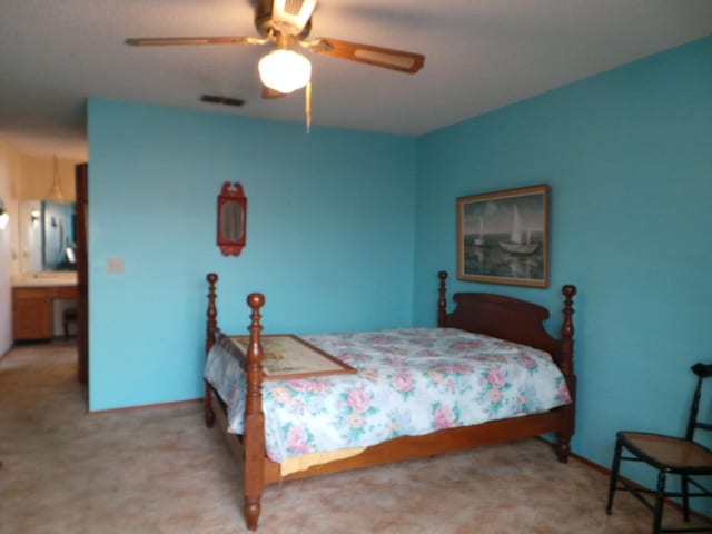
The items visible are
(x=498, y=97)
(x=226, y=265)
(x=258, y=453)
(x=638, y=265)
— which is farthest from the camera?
(x=226, y=265)

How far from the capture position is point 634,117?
9.23 feet

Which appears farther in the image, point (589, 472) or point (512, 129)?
point (512, 129)

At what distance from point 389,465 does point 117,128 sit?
10.5 ft

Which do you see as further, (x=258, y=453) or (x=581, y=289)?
(x=581, y=289)

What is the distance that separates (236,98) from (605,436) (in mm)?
3446

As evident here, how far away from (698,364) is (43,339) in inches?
277

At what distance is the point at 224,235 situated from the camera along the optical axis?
4.15 metres

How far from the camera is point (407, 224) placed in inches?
193

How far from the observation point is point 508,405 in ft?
9.25

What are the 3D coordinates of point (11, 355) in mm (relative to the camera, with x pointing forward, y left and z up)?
(5660, 4042, -1038)

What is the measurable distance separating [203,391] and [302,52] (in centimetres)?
287

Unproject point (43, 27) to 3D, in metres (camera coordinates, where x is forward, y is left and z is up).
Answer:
(2.46, 1.59, 1.22)

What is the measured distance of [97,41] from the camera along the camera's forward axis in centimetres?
264

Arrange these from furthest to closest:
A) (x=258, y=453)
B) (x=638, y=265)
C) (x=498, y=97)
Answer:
(x=498, y=97), (x=638, y=265), (x=258, y=453)

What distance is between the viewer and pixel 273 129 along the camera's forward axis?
430 centimetres

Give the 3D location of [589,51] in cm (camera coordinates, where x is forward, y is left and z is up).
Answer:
(269, -130, 120)

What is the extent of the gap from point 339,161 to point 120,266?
6.96 feet

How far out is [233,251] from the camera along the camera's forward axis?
13.8ft

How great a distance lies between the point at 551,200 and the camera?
334cm

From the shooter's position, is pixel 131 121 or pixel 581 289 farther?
pixel 131 121

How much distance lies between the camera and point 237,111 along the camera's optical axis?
4023 mm

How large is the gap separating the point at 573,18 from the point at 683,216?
1.18 meters
